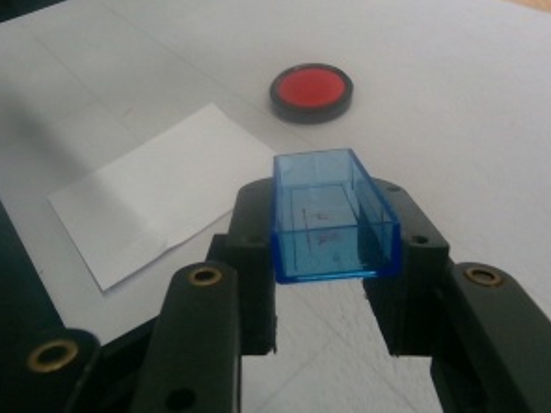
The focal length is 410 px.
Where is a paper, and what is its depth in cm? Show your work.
Position in the image: (138, 207)
Edge pixels: (76, 243), (257, 139)
Span in the image = √((257 − 76)² + (243 − 139)²) = 209 px
Real span ≈ 14.6 cm
Distance = focal length × real span / span in the image = 410 × 14.6 / 209 = 28.6 cm
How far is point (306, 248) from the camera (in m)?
0.080
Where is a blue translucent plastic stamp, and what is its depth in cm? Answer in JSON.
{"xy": [335, 226], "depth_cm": 8.2}
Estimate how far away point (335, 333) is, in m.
0.211
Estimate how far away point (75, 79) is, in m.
0.397
